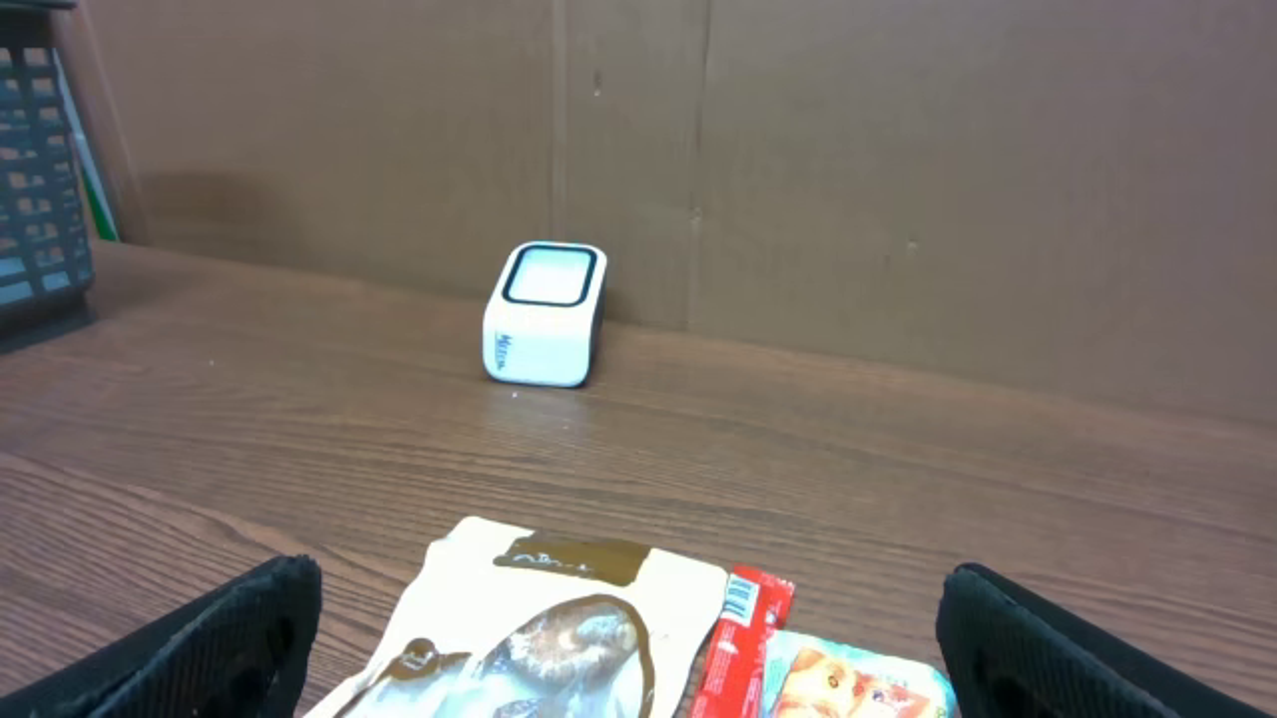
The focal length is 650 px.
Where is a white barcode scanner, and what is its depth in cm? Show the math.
Pixel: (543, 318)
Edge pixels: (487, 307), (600, 318)
Size in pixels = √((600 - 487)² + (318 - 307)²) = 114 px
Real size ≈ 9.3 cm
Depth = focal length · real size / size in pixels = 650 · 9.3 / 114 = 53.0 cm
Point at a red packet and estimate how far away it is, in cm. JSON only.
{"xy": [761, 595], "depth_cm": 32.7}
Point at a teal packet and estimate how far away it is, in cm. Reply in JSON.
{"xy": [831, 679], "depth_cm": 23.7}
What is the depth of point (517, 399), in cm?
51.5
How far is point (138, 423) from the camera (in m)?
0.465
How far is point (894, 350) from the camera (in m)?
0.584
